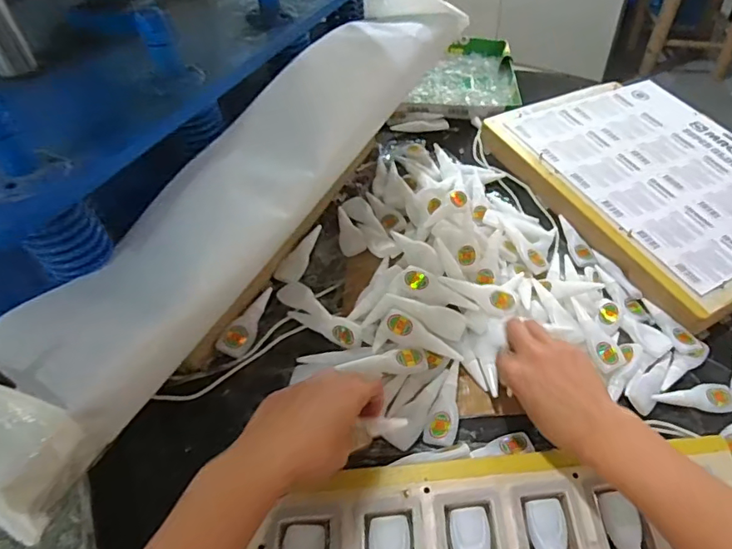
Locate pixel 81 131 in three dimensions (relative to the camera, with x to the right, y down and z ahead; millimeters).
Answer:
(-197, -102, 426)

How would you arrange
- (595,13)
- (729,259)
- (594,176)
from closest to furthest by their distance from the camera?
(729,259) → (594,176) → (595,13)

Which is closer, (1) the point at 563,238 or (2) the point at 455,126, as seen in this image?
(1) the point at 563,238

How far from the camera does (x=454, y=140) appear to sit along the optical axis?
0.77 m

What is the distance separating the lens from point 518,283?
0.54 m

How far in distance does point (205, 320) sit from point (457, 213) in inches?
12.45

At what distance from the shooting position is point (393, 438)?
18.54 inches

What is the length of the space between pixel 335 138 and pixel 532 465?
0.35 metres

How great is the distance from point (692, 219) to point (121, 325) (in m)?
0.61

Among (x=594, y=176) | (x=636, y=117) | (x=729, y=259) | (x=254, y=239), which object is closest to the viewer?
(x=254, y=239)

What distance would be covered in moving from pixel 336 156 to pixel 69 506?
361 mm

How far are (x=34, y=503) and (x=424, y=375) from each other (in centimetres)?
29.4

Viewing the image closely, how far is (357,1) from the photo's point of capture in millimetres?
628

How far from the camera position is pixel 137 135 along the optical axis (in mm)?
432

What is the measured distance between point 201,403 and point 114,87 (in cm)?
27.3

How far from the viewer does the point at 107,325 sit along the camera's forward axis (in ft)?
1.23

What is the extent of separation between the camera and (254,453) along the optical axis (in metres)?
0.32

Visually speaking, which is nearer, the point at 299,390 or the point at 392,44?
the point at 299,390

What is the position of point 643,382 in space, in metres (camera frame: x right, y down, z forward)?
(0.278, 0.108, 0.475)

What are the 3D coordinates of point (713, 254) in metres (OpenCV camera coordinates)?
(0.407, -0.025, 0.546)

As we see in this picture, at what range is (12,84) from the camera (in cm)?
45.6

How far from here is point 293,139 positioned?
486 millimetres
